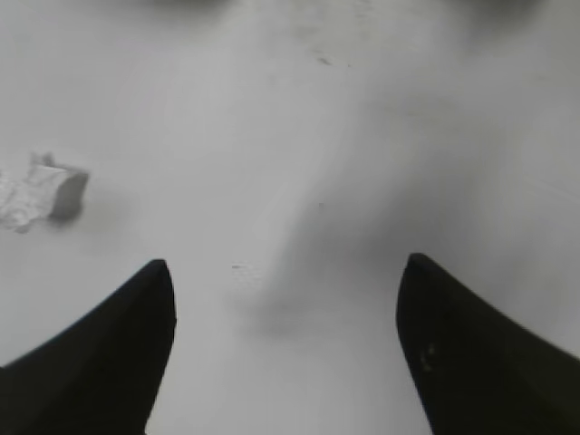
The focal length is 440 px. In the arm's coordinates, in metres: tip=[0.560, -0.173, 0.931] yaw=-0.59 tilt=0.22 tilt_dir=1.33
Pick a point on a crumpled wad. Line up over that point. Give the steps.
Crumpled wad: pixel (41, 192)
Where the gripper would land: (300, 192)
Error right in the picture ≈ -0.145 m
Error up in the picture ≈ 0.001 m
Picture right, in the arm's axes = (cos(yaw), sin(yaw)) = (cos(-0.59), sin(-0.59)) = (0.831, -0.556)
Picture up, in the arm's axes = (-sin(yaw), cos(yaw)) = (0.556, 0.831)
Move = error right × picture right + error up × picture up = -0.145 × (0.831, -0.556) + 0.001 × (0.556, 0.831) = (-0.120, 0.081) m
Goal = tip + move = (0.560, -0.173) + (-0.120, 0.081) = (0.440, -0.092) m
Length of the move = √((-0.120)² + 0.081²) = 0.145 m
Lined up before moving (within 0.02 m)? 0.145 ≥ 0.02, so no
